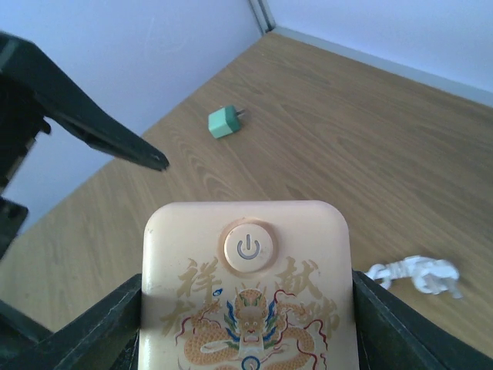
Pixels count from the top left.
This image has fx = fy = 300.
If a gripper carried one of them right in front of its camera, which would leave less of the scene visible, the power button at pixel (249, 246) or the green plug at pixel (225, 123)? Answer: The green plug.
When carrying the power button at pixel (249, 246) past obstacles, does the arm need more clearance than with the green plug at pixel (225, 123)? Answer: No.
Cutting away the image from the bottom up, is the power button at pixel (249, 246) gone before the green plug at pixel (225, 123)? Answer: Yes.
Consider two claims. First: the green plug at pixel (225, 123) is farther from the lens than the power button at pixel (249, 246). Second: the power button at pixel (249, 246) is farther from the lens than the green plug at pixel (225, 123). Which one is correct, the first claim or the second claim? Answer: The first claim.
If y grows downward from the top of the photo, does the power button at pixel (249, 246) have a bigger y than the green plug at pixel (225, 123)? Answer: Yes.
